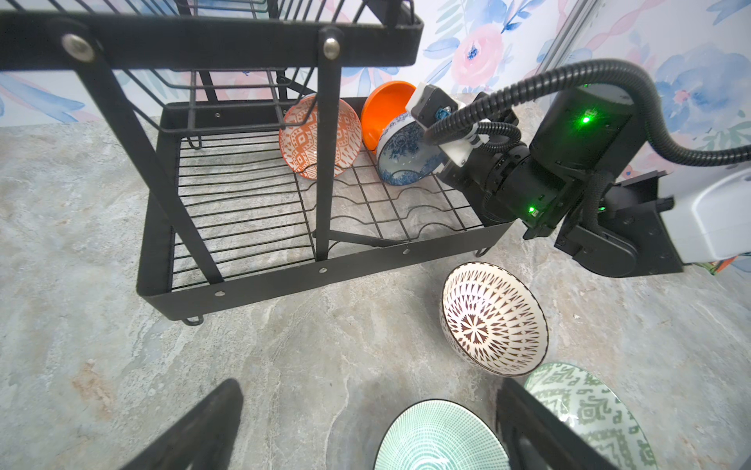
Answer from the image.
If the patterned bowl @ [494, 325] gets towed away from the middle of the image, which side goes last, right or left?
left

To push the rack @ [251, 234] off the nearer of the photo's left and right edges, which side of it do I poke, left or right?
right

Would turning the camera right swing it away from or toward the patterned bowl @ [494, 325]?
toward

